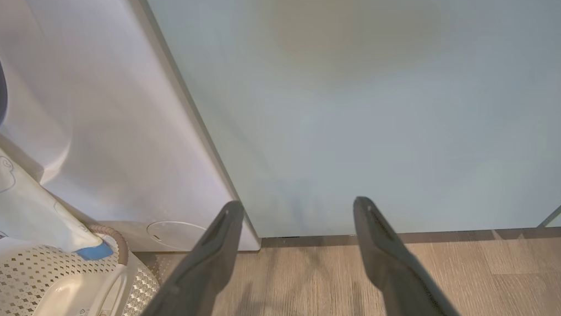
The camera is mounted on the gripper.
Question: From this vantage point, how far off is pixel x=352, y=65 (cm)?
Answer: 19.3 cm

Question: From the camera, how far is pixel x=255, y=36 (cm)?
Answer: 18.3 cm

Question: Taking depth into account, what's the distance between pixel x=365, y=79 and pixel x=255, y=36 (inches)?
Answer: 3.3 in

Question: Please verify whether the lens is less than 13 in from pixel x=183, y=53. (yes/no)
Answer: yes

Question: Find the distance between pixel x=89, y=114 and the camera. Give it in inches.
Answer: 9.6 in

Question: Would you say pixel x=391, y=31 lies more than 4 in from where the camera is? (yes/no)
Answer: yes

